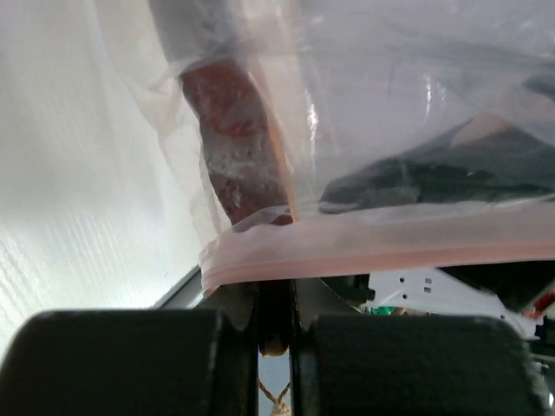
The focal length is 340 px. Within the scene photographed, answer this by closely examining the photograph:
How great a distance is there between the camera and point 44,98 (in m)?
0.198

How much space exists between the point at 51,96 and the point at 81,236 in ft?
0.295

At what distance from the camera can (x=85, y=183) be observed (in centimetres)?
22.6

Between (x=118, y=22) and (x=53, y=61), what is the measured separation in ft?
0.190

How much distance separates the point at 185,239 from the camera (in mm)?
326

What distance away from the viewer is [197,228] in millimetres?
344

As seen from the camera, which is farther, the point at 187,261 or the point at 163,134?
the point at 187,261

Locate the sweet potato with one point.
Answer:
(230, 139)

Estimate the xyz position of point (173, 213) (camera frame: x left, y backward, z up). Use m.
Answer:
(0.098, -0.308, -0.009)

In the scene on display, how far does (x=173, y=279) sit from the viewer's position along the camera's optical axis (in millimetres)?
315

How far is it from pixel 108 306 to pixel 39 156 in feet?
0.387

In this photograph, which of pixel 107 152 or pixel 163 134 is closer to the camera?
pixel 107 152

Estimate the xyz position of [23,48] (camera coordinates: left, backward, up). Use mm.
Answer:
(143, -187, 86)

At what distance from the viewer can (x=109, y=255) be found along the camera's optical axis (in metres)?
0.248

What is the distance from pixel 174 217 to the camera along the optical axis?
0.311 meters

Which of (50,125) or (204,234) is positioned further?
(204,234)

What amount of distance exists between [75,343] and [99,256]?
23.7 cm

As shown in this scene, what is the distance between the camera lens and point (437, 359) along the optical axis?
0.030 metres
